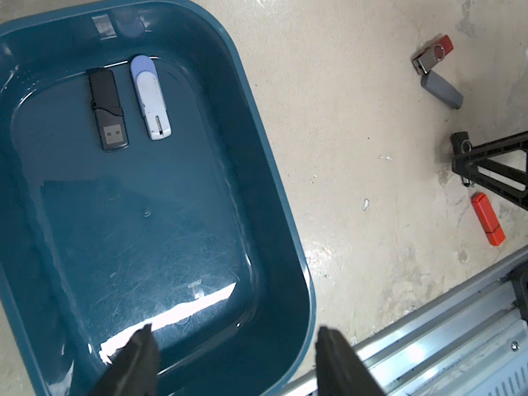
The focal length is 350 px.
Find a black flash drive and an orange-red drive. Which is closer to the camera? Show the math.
Black flash drive: at (106, 104), depth ≈ 24.6 cm
Orange-red drive: at (480, 201), depth ≈ 37.6 cm
Comparison: 24.6 < 37.6
Closer: black flash drive
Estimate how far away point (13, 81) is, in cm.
21.5
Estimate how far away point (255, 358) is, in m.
0.246
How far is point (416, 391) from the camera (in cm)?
33.2
